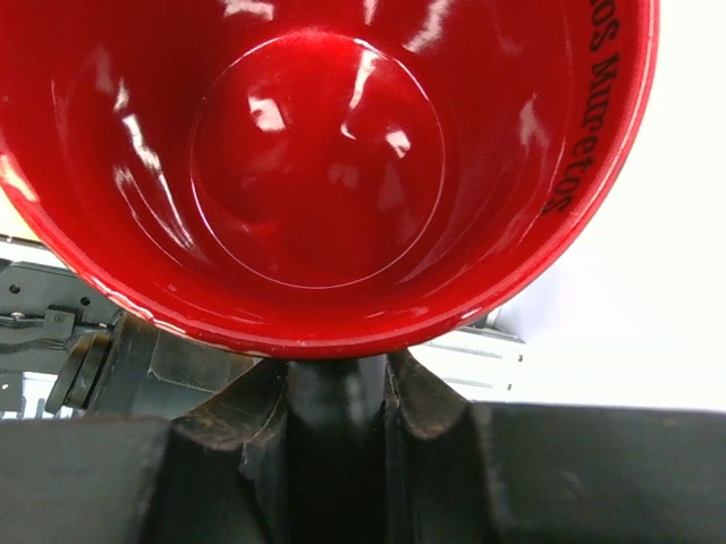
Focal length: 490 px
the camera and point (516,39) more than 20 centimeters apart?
No

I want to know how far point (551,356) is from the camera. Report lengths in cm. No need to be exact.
That's 43 centimeters.

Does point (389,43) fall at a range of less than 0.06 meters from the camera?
No

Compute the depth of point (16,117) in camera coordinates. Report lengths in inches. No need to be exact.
Depth: 3 inches.

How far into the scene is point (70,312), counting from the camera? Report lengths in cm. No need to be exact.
It's roughly 31 centimeters from the lens.

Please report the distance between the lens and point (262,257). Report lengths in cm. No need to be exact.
That's 14 centimeters.

